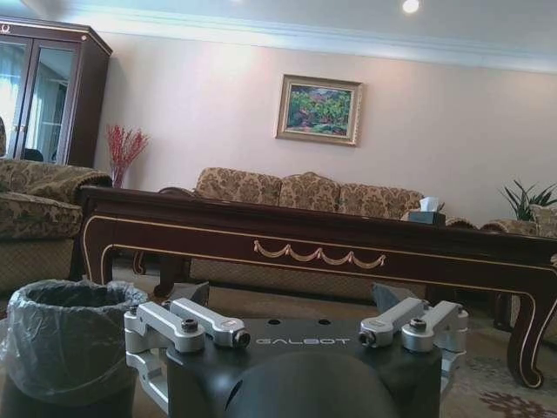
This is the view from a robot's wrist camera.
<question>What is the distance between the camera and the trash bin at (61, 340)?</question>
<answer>It's roughly 21 inches from the lens.</answer>
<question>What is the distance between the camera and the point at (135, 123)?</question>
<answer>It's roughly 134 inches from the lens.</answer>
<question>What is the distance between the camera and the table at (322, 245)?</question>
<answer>It's roughly 46 inches from the lens.</answer>
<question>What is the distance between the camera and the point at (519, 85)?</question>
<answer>It's roughly 131 inches from the lens.</answer>
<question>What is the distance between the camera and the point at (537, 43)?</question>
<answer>It's roughly 128 inches from the lens.</answer>
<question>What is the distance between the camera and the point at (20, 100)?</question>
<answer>It's roughly 119 inches from the lens.</answer>
